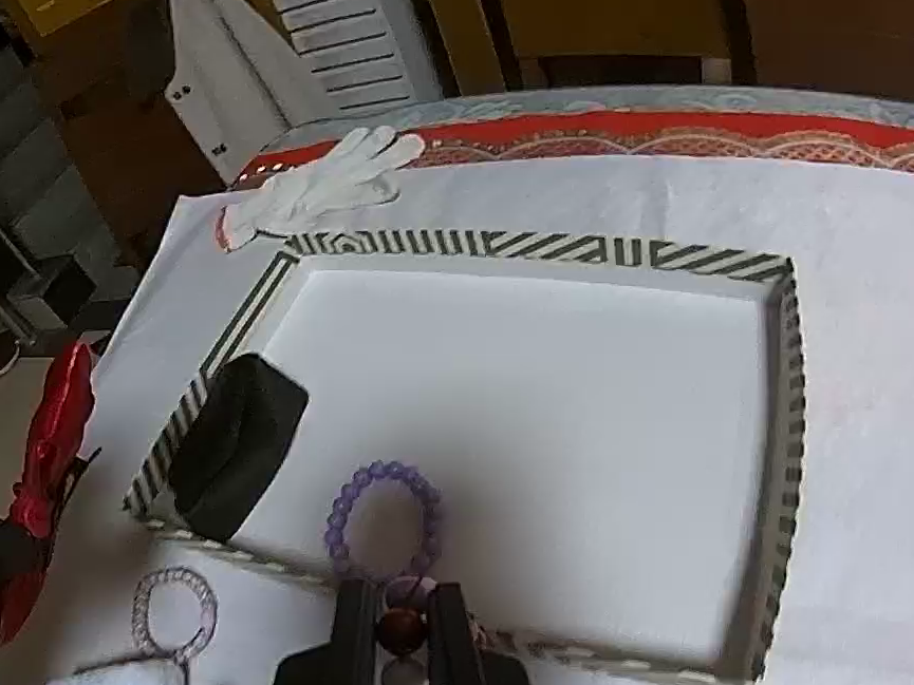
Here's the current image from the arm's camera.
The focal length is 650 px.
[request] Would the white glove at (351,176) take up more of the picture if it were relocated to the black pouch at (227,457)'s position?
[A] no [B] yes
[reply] B
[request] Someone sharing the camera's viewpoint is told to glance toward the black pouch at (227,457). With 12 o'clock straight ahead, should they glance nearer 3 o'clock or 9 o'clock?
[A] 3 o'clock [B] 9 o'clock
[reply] B
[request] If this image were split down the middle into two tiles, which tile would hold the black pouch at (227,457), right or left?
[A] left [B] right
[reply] A
